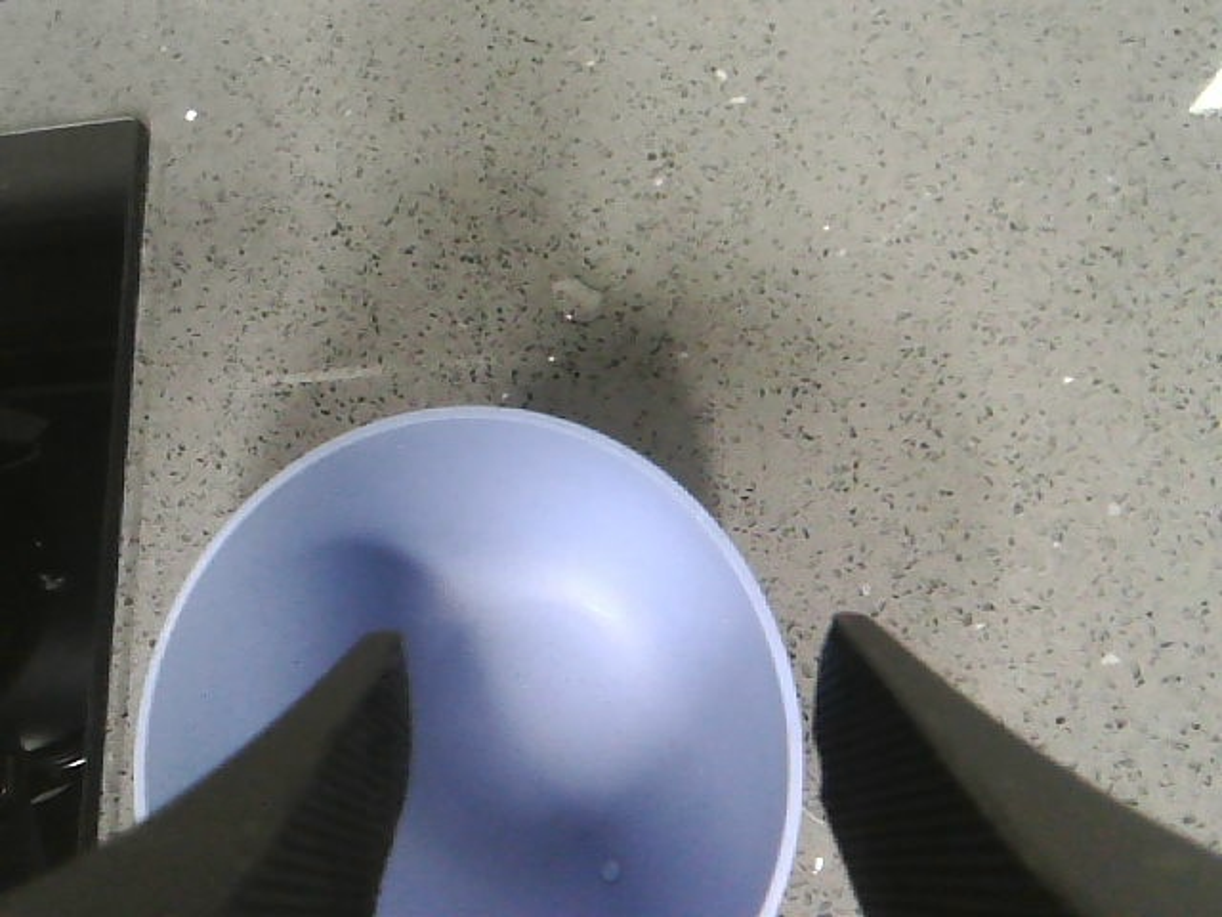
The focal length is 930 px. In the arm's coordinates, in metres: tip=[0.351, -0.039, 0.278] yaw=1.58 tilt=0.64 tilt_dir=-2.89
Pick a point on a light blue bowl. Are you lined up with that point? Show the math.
Light blue bowl: at (608, 726)
Going straight down, the gripper lands at: (709, 688)
Error right in the image ≈ -0.031 m
Error up in the image ≈ -0.010 m
Image right, in the arm's axes = (cos(yaw), sin(yaw)) = (cos(1.58), sin(1.58)) = (-0.009, 1.000)
Image up, in the arm's axes = (-sin(yaw), cos(yaw)) = (-1.000, -0.009)
Move = error right × image right + error up × image up = -0.031 × (-0.009, 1.000) + (-0.010) × (-1.000, -0.009) = (0.010, -0.031) m
Goal = tip + move = (0.351, -0.039) + (0.010, -0.031) = (0.361, -0.070) m
Length of the move = √(0.010² + (-0.031)²) = 0.033 m
Lined up (within 0.02 m)? 0.033 ≥ 0.02, so no
